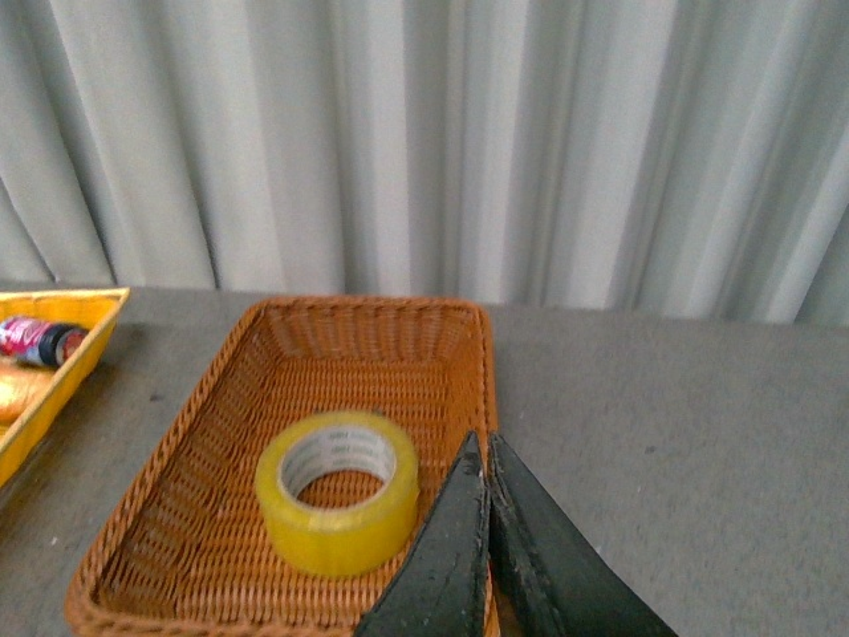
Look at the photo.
Width-wise, the tape at x=334, y=543 comes in at 106 mm.
Seen from the camera, the tape at x=334, y=543 lies at a depth of 326 mm.
The distance between the lens and the yellow basket at x=89, y=308 is 579 mm.
